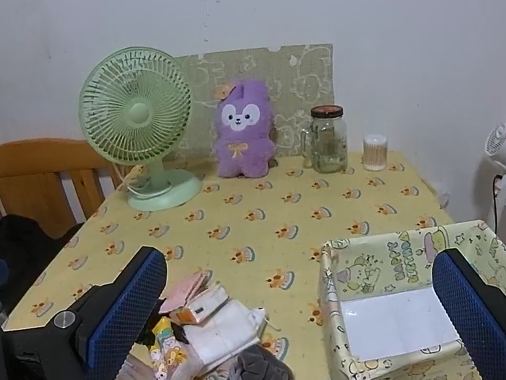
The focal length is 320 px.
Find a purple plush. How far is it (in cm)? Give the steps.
Position in the image: (245, 131)
Endpoints: (244, 81), (244, 176)
Size in the image = 176 - 81 = 95 px
Real size ~ 22.3 cm
Depth = focal length * real size / size in the image = 320 * 22.3 / 95 = 75.1 cm
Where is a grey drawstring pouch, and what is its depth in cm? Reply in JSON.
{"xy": [262, 372], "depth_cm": 23.2}
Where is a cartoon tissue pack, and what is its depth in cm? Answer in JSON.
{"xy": [171, 359], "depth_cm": 24.7}
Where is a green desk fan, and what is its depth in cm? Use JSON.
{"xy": [139, 123], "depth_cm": 50.4}
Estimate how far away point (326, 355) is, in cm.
29.6
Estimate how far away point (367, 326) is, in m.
0.316
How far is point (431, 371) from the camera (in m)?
0.200
